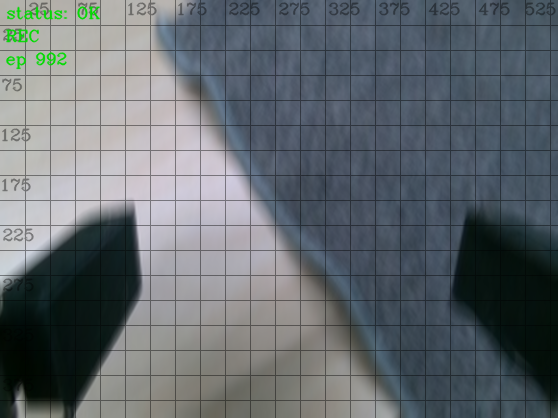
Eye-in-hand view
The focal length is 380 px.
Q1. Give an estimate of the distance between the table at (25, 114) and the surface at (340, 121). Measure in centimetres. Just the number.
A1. 14.2

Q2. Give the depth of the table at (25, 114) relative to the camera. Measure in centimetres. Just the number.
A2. 16.2

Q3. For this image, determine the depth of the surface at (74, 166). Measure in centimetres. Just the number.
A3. 15.4

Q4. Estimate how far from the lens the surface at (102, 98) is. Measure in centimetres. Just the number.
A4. 17.0

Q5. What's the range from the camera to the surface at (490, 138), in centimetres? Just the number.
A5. 18.2

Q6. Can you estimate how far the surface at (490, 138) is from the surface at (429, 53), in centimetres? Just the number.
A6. 5.8

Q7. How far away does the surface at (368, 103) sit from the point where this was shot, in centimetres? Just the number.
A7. 18.4

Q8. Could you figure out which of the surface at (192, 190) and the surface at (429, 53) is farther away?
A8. surface at (429, 53)

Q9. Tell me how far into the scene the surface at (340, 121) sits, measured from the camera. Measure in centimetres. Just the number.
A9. 17.8

